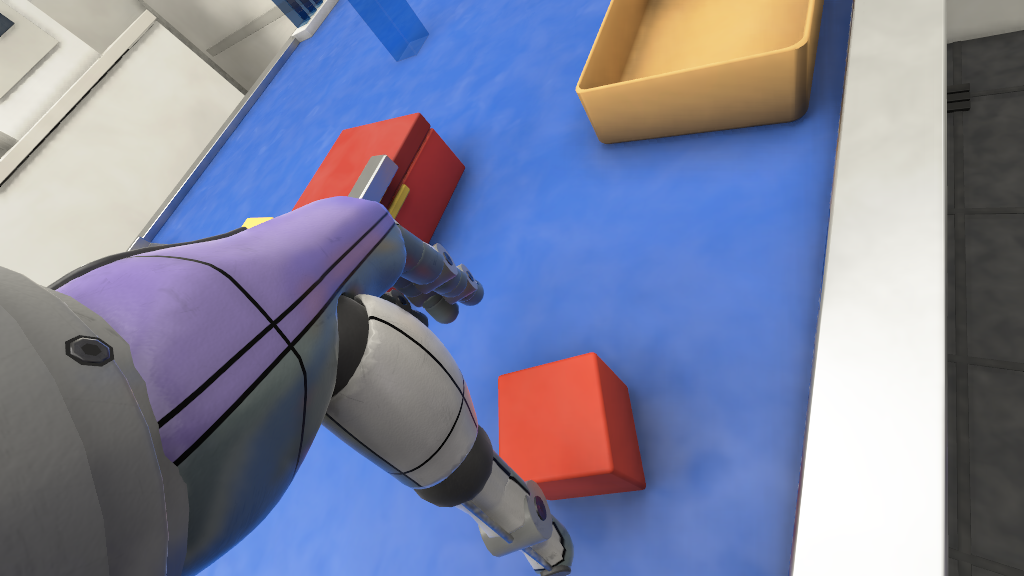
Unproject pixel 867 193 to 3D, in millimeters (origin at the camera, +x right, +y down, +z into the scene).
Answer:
(163, -43, 197)

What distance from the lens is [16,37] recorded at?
1.493 m

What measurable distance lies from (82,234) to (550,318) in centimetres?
204.8

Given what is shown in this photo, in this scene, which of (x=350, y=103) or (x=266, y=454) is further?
(x=350, y=103)

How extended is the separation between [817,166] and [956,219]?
108.2 centimetres

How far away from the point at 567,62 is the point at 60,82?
2.164 meters

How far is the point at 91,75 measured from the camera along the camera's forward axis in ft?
5.018

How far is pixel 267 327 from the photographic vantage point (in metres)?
0.065

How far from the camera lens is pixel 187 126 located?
1.781 meters

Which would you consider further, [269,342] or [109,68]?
[109,68]

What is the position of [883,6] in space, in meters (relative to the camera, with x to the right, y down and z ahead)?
(0.208, -0.158, 0.241)

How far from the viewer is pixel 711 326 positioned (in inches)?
8.59

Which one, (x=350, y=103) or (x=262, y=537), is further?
(x=350, y=103)

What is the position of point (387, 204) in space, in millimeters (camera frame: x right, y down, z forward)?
(-96, -64, 332)

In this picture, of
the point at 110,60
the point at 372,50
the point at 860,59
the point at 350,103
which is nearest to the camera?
the point at 860,59

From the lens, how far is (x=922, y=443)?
14.8cm

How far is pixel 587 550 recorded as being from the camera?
19.7 centimetres

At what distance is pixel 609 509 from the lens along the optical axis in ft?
0.658

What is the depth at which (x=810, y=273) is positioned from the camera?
207mm

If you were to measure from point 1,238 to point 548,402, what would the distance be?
2090mm

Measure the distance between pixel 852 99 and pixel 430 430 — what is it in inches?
10.50

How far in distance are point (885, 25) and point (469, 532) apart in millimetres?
354

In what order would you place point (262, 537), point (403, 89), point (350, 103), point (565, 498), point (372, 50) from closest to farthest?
point (565, 498)
point (262, 537)
point (403, 89)
point (350, 103)
point (372, 50)
